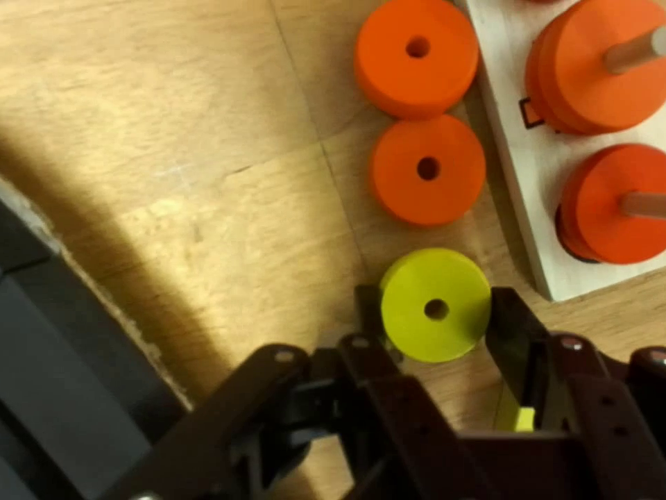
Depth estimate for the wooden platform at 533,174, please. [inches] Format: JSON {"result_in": 6.3}
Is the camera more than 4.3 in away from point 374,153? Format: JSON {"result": true}
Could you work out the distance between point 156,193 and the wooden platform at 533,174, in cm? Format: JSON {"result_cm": 12.3}
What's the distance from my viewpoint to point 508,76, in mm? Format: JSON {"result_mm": 156}
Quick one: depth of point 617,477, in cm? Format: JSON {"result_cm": 7.4}
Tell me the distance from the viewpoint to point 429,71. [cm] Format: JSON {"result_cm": 15.1}
